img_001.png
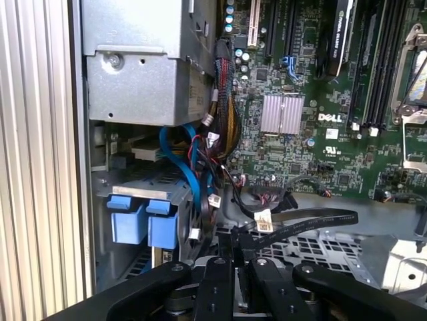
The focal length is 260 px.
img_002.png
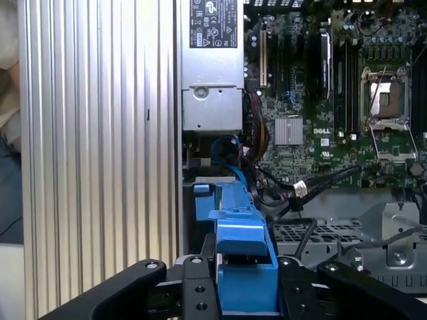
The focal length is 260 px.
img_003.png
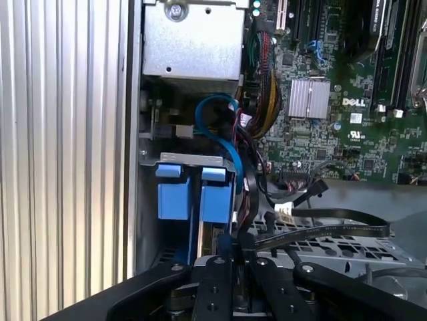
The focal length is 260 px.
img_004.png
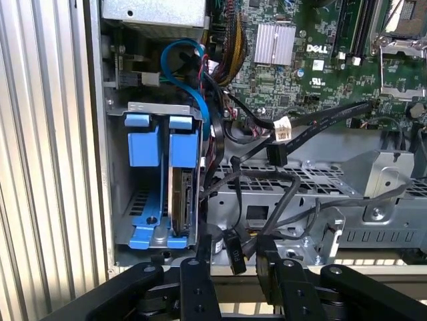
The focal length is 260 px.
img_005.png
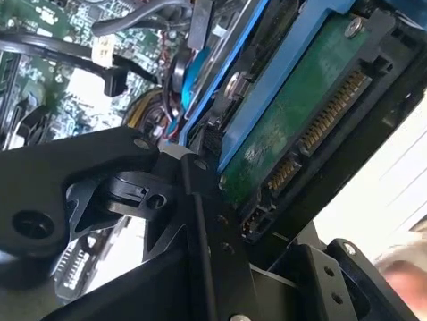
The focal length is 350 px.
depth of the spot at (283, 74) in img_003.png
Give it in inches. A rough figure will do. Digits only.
12
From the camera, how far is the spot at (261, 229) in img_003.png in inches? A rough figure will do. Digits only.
12
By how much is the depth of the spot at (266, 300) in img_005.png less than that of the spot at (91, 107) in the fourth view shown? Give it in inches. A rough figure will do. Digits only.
4
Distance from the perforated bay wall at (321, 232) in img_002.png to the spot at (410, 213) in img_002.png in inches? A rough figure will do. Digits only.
5
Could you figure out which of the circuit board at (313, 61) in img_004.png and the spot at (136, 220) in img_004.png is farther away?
circuit board at (313, 61) in img_004.png
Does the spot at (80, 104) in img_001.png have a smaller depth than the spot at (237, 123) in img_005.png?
no
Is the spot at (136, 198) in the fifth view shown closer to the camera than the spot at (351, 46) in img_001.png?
yes
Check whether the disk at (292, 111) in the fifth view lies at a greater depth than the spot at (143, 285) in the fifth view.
yes
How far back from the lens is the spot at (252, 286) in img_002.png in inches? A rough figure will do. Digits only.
4
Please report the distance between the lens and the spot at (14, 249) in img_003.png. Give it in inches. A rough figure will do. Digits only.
15
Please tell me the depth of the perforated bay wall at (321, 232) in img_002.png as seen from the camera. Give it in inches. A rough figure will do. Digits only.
15
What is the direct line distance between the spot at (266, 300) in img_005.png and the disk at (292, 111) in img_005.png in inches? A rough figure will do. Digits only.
2
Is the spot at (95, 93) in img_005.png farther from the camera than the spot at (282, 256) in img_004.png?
yes
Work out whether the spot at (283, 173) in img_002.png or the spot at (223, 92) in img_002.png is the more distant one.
spot at (283, 173) in img_002.png
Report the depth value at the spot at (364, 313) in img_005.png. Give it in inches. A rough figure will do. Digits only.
4
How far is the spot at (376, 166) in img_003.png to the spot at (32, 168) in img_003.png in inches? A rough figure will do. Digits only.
17
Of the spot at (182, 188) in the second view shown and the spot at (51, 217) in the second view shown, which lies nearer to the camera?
spot at (182, 188) in the second view shown
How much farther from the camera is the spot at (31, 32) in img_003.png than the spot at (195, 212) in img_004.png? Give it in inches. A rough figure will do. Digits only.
4
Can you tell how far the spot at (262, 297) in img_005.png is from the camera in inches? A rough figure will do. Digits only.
3
